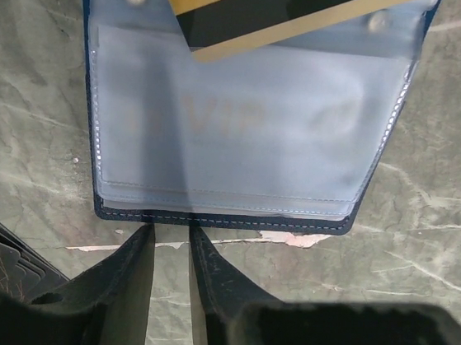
Input: Judging by the photo, is the card holder located at x=241, y=139 left of the gripper fingertips or right of them?
Output: right
Input: So if the arm pushes the gripper 20mm forward, do the fingertips end up past the card holder located at x=241, y=139 or not? True or false?
Output: true
